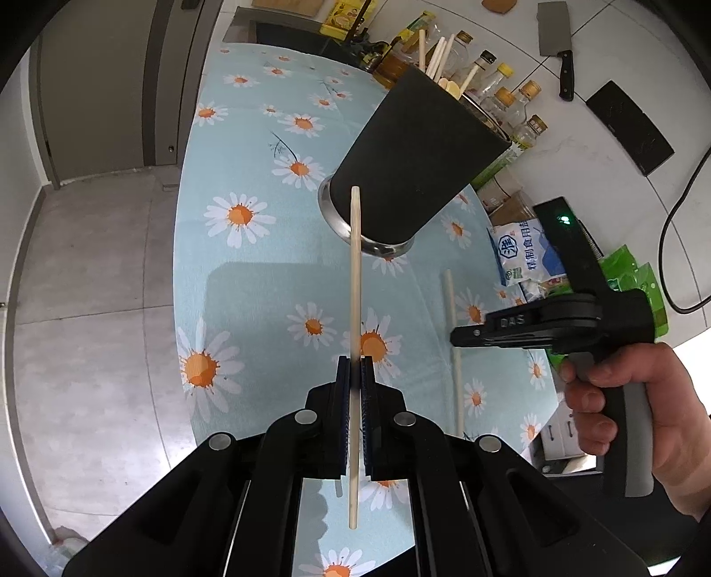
How far away from the viewer does the spot at pixel (x=578, y=398) sit in cm?
Approx. 12.8 centimetres.
Find the distance between the spot at pixel (x=404, y=529) and the camera. I need it in cm.
Approx. 16.4 centimetres.
Which is the more faraway one, the spot at pixel (x=454, y=303) or the spot at pixel (x=233, y=334)?
The spot at pixel (x=454, y=303).
What's the depth to the spot at pixel (x=470, y=355) in cm?
Approx. 27.8 centimetres.
Is the camera closer to the spot at pixel (x=218, y=371) than to the spot at pixel (x=493, y=348)?
Yes.
